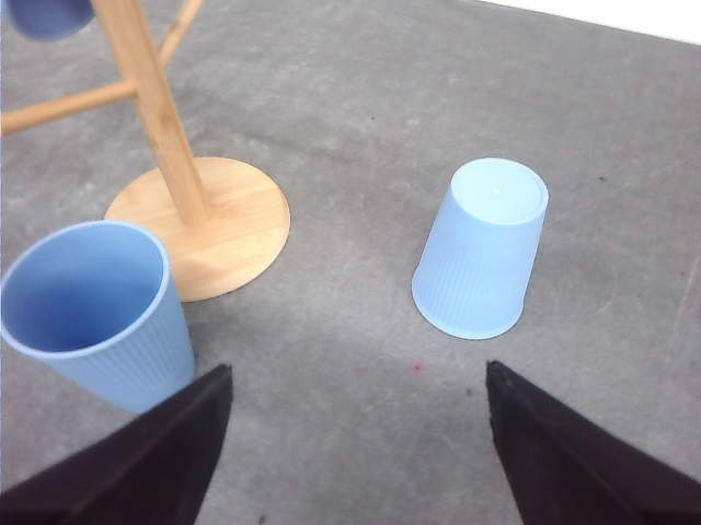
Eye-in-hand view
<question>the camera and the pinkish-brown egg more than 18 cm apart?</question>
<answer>This photo doesn't show any pinkish-brown egg.</answer>
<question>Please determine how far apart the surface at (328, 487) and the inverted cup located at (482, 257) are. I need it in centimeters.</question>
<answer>around 16.4 cm</answer>
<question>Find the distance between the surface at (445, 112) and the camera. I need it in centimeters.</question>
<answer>around 51.1 cm</answer>
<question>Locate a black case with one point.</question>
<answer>This photo doesn't show any black case.</answer>
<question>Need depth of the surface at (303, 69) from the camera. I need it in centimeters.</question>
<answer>around 55.3 cm</answer>
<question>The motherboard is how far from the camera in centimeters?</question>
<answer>I can't tell, because I don't see any motherboard.</answer>
